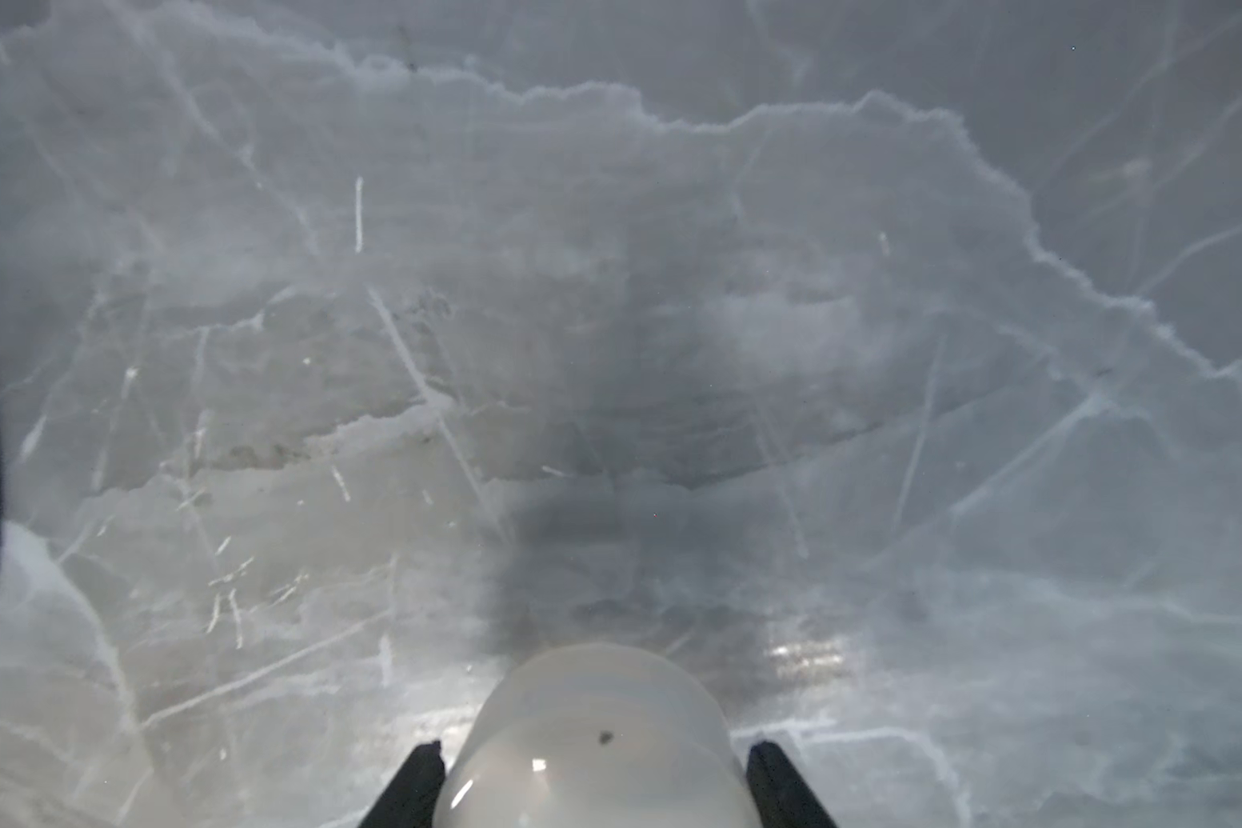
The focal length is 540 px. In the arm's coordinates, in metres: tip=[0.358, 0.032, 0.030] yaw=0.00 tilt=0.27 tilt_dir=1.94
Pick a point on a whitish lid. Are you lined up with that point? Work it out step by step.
Whitish lid: pixel (595, 823)
Spot straight below the gripper: (602, 775)
Error right in the image ≈ 0.000 m
Error up in the image ≈ 0.005 m, ignoring height (the point only appears below the landing spot because of the viewpoint)
Image right, in the arm's axes = (cos(yaw), sin(yaw)) = (cos(0.00), sin(0.00)) = (1.000, 0.000)
Image up, in the arm's axes = (-sin(yaw), cos(yaw)) = (0.000, 1.000)
Move = error right · image right + error up · image up = 0.000 · (1.000, 0.000) + 0.005 · (0.000, 1.000) = (0.000, 0.005) m
Target = tip + move = (0.358, 0.032) + (0.000, 0.005) = (0.358, 0.037) m
Length of the move = √(0.000² + 0.005²) = 0.005 m
Lined up (within 0.02 m)? 0.005 < 0.02, so yes
